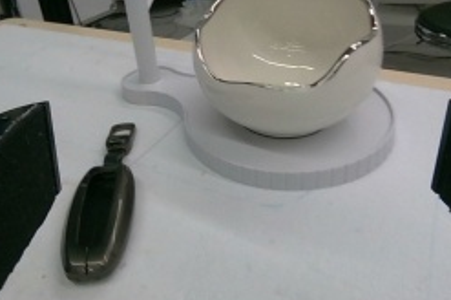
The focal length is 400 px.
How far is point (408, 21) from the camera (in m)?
2.28
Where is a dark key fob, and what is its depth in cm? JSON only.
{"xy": [99, 216], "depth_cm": 23.5}
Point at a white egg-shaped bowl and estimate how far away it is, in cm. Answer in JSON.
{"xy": [287, 55], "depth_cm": 33.7}
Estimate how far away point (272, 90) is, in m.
0.24
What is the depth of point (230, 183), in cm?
27.3
